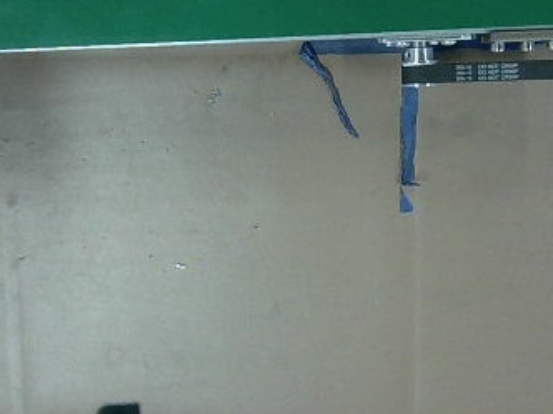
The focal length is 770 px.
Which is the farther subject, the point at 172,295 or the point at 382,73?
the point at 172,295

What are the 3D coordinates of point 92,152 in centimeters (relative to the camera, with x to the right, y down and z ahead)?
(-11.2, -3.4, 47.8)

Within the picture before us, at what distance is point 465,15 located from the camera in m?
0.377

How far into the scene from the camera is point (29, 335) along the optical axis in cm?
50.2

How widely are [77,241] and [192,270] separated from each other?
7.3 centimetres

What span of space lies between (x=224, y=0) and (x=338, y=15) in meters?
0.059

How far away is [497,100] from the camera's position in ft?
1.484

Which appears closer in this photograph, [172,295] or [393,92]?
[393,92]

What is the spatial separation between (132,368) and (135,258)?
0.231 ft

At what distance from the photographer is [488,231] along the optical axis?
1.533 feet

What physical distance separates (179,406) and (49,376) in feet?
0.275

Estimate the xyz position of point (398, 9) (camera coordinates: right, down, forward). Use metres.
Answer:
(0.061, -0.099, 0.379)

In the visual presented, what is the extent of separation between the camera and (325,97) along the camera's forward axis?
1.511ft

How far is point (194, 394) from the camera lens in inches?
19.72

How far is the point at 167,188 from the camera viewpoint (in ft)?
1.570

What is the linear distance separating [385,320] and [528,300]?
88mm

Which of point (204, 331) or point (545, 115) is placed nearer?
point (545, 115)

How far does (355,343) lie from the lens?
48.7 centimetres

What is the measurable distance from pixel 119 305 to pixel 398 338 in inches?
6.87

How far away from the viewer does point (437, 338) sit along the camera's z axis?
0.482 meters

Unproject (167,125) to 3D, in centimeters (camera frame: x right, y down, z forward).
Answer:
(-6.6, -5.0, 47.1)
